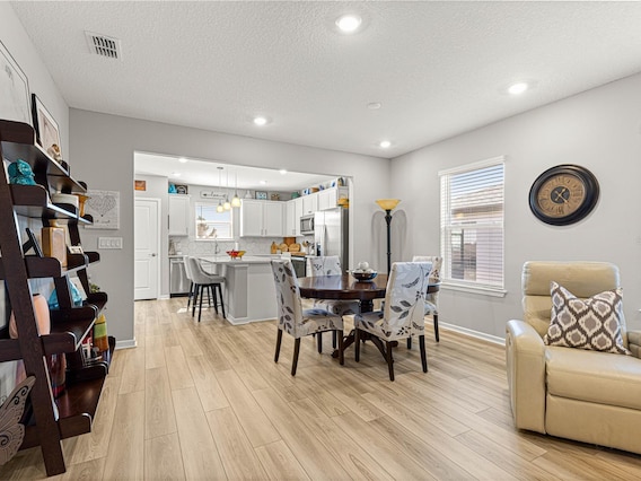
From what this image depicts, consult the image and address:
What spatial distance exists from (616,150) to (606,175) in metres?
0.21

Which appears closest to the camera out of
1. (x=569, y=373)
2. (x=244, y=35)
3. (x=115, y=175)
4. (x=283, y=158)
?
(x=569, y=373)

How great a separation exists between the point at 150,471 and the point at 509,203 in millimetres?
3894

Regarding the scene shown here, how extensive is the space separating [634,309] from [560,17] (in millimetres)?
2322

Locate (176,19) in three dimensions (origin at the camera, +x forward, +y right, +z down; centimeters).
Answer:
(207, -90, -138)

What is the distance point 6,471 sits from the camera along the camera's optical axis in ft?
5.32

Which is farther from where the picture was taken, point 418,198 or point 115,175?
point 418,198

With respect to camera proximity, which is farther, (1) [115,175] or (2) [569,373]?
(1) [115,175]

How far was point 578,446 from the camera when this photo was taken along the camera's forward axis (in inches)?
73.8

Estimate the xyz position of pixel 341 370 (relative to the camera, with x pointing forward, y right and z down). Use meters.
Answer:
(2.94, 0.18, 1.14)

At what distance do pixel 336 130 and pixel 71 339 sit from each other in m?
3.41

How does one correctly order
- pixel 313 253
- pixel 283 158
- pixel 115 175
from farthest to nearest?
pixel 313 253 > pixel 283 158 > pixel 115 175

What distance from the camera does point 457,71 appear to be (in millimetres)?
2702

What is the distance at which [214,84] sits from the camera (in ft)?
9.52

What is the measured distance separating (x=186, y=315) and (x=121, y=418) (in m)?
3.11

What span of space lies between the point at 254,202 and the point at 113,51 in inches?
219

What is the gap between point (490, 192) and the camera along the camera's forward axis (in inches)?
156

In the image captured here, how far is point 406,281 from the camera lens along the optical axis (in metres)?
2.71

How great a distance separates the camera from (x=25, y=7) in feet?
6.38

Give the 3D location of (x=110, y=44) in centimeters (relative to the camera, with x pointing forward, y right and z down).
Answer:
(231, -147, -137)

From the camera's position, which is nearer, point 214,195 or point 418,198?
point 418,198

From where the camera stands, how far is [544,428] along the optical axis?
1.92 m

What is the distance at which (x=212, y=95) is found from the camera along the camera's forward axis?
3.11 metres
